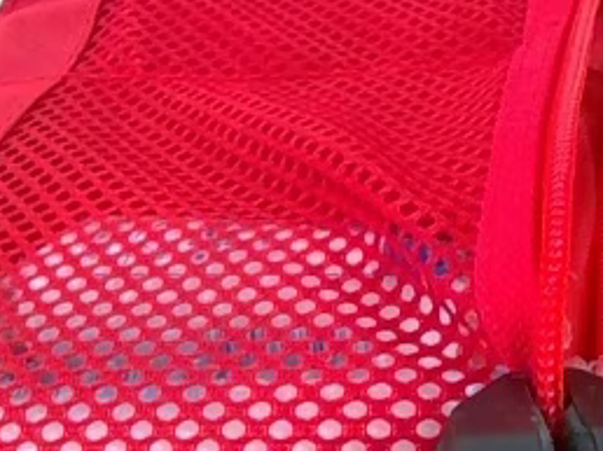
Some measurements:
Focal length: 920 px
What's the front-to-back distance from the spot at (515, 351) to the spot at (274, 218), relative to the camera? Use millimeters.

38mm.

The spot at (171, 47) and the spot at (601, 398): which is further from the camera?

The spot at (171, 47).

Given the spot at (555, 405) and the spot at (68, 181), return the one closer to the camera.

The spot at (555, 405).

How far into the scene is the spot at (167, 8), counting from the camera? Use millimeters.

180mm.

